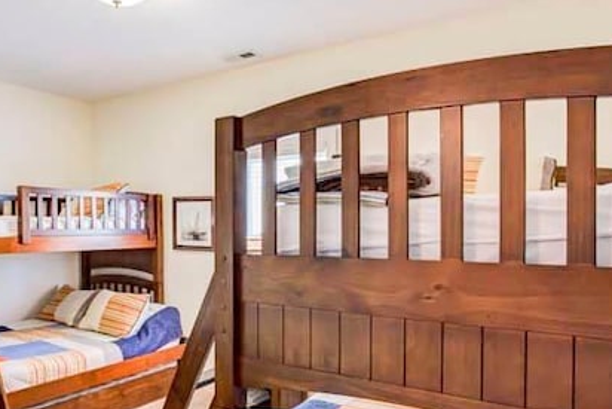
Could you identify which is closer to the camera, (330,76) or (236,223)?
(236,223)

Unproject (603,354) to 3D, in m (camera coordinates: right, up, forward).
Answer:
(0.53, -0.27, 0.94)

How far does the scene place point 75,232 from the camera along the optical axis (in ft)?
11.7

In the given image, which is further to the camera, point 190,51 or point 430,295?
point 190,51

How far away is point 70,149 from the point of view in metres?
4.80

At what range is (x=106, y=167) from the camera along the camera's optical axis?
490cm

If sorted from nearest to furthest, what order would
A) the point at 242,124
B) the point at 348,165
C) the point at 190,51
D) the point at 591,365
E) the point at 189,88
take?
1. the point at 591,365
2. the point at 348,165
3. the point at 242,124
4. the point at 190,51
5. the point at 189,88

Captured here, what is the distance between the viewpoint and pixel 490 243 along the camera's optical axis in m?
1.07

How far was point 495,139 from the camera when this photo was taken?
3243 millimetres

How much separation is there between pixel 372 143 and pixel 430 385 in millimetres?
2560

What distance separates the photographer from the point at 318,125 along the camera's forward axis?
4.12 ft

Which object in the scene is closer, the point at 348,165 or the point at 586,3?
the point at 348,165

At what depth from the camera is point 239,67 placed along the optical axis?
4115 mm

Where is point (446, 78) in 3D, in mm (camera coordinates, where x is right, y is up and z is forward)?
(283, 256, 1086)

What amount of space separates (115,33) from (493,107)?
2.46 m

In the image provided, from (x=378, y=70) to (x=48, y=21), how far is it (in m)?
2.16

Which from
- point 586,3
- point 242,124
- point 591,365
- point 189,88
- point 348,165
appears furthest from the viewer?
point 189,88

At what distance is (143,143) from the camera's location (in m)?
4.64

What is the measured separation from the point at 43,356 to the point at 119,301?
876mm

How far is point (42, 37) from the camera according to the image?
129 inches

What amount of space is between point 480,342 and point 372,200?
0.43 metres

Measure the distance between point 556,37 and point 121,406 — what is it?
3.65m

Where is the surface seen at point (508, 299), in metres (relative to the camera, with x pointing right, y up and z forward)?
(0.39, -0.19, 1.01)
